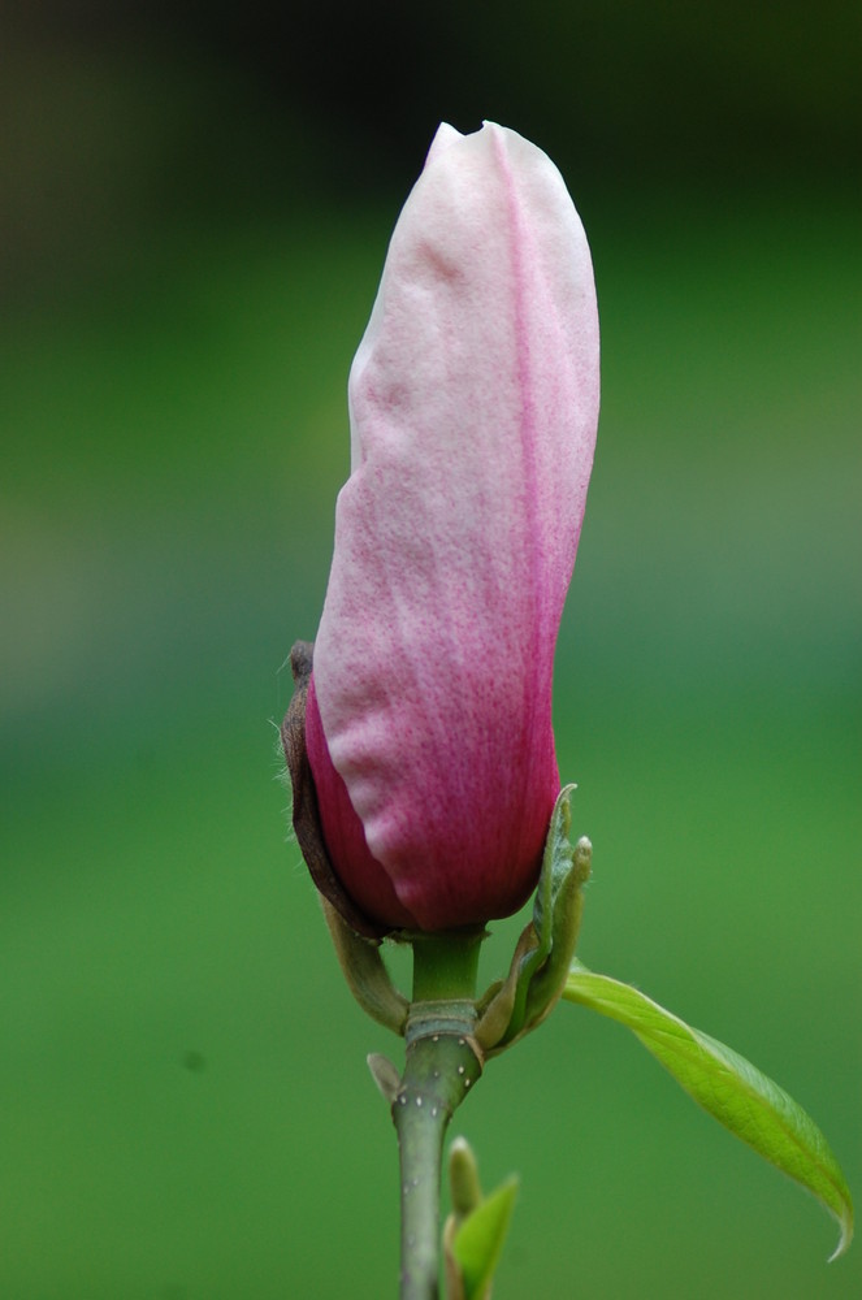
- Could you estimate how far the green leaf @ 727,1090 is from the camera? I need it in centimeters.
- ~25.5cm
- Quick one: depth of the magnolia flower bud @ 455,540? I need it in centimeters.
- ~22.5cm
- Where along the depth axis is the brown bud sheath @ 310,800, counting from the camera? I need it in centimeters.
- ~24.0cm
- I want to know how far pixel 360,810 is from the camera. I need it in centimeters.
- ~23.1cm
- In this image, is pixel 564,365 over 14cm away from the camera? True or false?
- True
